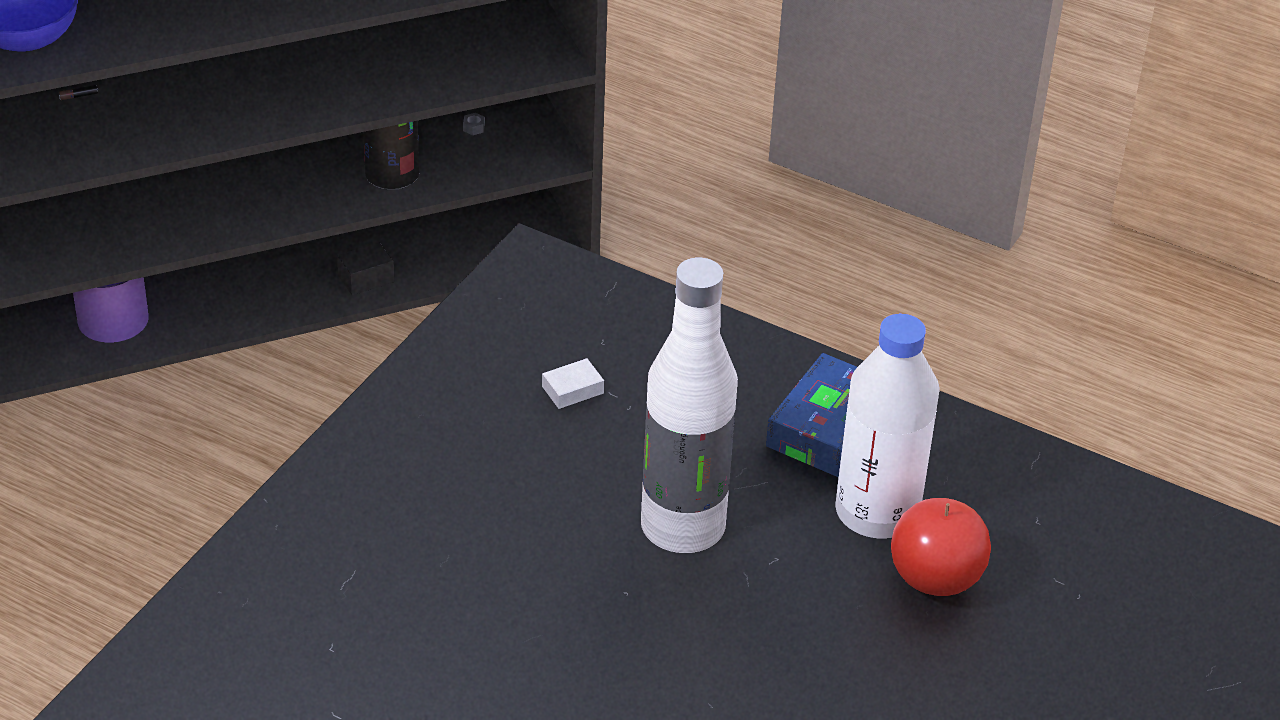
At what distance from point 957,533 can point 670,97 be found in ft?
6.14

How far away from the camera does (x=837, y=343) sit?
3.14m

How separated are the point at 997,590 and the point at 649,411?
275 mm

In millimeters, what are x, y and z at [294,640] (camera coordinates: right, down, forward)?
(-230, 187, 1689)

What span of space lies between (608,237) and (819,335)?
31.9cm

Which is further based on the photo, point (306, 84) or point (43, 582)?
point (306, 84)

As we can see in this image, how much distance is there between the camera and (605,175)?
3370 millimetres

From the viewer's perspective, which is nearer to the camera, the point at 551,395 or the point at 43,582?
the point at 551,395

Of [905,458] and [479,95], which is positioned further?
[479,95]

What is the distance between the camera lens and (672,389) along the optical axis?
166.5 cm

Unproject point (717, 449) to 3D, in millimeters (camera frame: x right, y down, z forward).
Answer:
(52, 60, 1700)

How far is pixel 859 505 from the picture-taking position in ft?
5.78

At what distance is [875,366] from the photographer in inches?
66.78

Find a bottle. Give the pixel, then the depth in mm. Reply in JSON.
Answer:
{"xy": [887, 430], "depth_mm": 1706}

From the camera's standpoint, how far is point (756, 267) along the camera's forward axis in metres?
3.24

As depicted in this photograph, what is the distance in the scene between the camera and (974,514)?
1.72 m

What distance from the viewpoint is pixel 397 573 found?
1.74 meters

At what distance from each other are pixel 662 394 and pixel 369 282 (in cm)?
152.9
